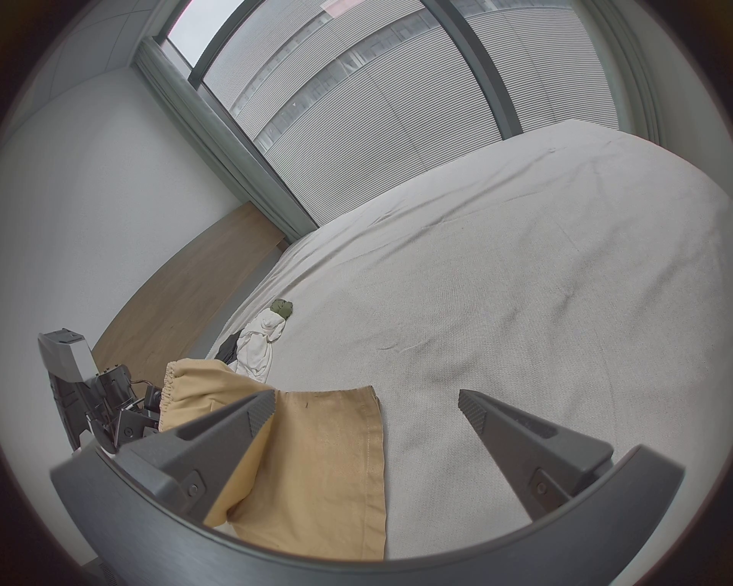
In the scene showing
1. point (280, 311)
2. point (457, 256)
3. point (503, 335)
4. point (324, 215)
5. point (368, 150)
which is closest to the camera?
point (503, 335)

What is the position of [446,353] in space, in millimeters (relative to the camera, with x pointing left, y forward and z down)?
(-93, 215, 70)

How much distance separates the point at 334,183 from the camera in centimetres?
117.4

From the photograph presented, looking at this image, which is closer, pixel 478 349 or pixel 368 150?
pixel 478 349

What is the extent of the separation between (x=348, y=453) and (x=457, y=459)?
0.12 m

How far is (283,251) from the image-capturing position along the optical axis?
143.8 centimetres

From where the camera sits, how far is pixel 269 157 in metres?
1.12

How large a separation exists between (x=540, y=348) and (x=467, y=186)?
512 mm

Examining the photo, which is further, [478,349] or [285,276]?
[285,276]

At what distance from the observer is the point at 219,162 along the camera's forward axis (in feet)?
3.33

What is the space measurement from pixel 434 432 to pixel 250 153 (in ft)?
5.18

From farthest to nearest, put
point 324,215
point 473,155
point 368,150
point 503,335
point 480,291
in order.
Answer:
point 324,215 > point 368,150 > point 473,155 > point 480,291 > point 503,335

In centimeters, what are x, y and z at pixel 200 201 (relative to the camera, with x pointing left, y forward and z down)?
(109.9, 100.0, -61.6)

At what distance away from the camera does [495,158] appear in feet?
1.75

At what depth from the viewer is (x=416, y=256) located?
15.52 inches

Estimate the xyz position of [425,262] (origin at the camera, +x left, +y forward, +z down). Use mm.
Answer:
(-113, 361, -59)

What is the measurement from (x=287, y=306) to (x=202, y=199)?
1179 mm

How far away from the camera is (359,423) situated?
0.21 m

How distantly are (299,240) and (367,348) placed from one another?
4.099 ft

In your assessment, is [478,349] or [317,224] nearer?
[478,349]

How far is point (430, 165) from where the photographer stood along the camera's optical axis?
96.6 centimetres

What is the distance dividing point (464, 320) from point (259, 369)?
0.45m

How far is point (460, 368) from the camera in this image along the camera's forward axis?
0.631ft
